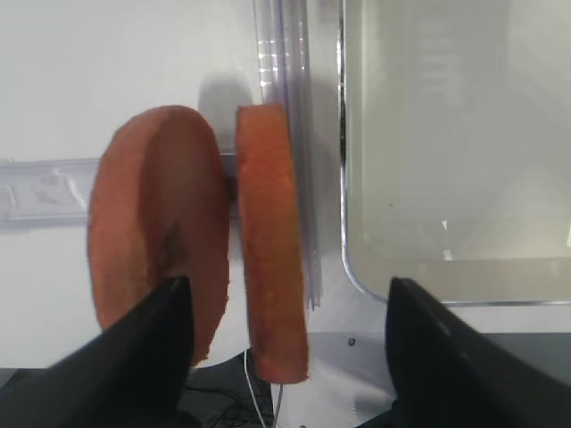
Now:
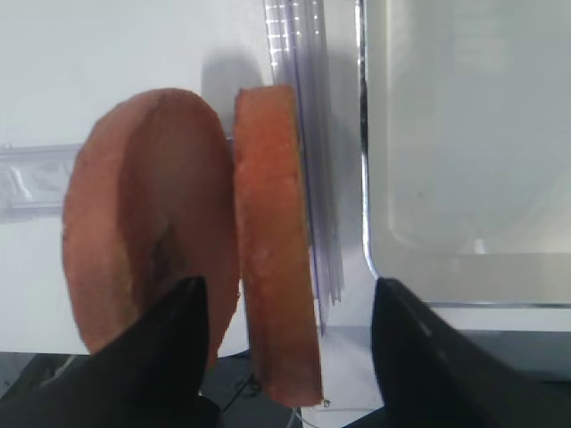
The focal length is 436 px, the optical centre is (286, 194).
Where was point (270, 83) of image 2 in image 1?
[261, 103]
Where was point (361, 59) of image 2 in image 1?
[341, 84]
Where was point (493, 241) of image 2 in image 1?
[456, 248]
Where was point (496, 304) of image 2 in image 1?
[459, 303]
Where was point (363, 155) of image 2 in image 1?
[341, 168]
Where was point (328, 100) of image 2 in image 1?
[311, 121]
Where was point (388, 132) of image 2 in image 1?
[363, 150]
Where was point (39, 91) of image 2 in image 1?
[46, 109]
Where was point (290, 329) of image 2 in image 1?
[285, 303]
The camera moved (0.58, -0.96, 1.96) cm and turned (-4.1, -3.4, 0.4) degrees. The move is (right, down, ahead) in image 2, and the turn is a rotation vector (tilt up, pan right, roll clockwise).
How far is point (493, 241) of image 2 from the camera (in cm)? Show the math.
Match in image 1: (456, 248)
Lens distortion: small
Corrected for the turn = (456, 248) rotated by (4.1, 3.4, -0.4) degrees = (486, 216)
Disparity in y = 216 - 241 = -25 px
Pixels from centre = 216 - 194 = 22 px
Depth = (focal length * move down - pixels from centre * move ahead) / disparity = (436 * (-0.96) - 22 * 1.96) / (-25) = (-418.56 - 43.12) / (-25) = -461.68 / (-25) = 18.5 cm
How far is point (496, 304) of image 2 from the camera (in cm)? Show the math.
Match in image 1: (459, 303)
Lens distortion: small
Corrected for the turn = (459, 303) rotated by (4.1, 3.4, -0.4) degrees = (487, 271)
Disparity in y = 271 - 304 = -33 px
Pixels from centre = 271 - 194 = 77 px
Depth = (focal length * move down - pixels from centre * move ahead) / disparity = (436 * (-0.96) - 77 * 1.96) / (-33) = (-418.56 - 150.92) / (-33) = -569.48 / (-33) = 17.3 cm
